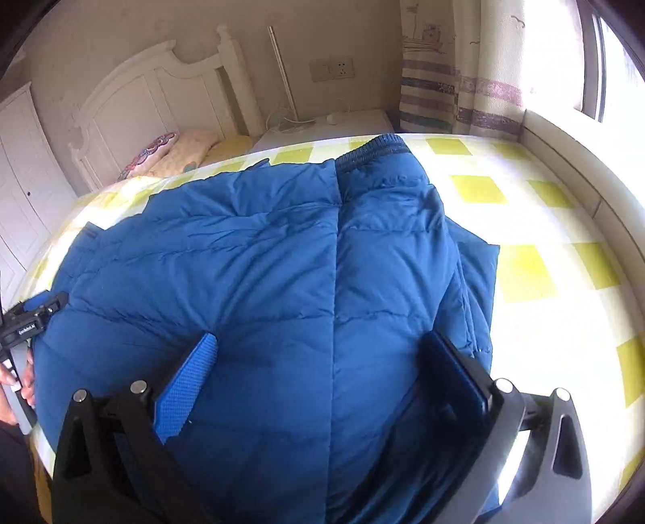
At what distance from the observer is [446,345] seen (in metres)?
0.088

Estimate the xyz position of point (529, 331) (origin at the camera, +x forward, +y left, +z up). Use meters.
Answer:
(0.118, -0.137, -0.044)

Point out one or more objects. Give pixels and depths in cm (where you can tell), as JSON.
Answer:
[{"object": "jacket", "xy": [242, 262], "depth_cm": 13.1}, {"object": "window ledge", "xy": [571, 161]}]

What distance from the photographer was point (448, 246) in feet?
0.401

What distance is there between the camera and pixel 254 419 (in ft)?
0.280

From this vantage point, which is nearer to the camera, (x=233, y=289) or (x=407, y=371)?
(x=407, y=371)

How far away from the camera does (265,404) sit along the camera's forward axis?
8.9 centimetres

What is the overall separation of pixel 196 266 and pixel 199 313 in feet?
0.100

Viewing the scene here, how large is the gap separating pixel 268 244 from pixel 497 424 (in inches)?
5.27

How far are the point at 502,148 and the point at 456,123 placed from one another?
11.4cm

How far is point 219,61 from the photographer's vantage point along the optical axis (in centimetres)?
70.9

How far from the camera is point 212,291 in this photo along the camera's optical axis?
0.408 feet

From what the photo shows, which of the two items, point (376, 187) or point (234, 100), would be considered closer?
point (376, 187)

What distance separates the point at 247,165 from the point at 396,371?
0.366 m

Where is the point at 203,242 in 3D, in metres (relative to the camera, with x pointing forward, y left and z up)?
(0.148, 0.076, 0.015)

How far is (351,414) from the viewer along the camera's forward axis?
0.280 feet

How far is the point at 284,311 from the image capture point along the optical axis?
0.365 ft

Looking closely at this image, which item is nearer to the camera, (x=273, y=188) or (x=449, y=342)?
(x=449, y=342)
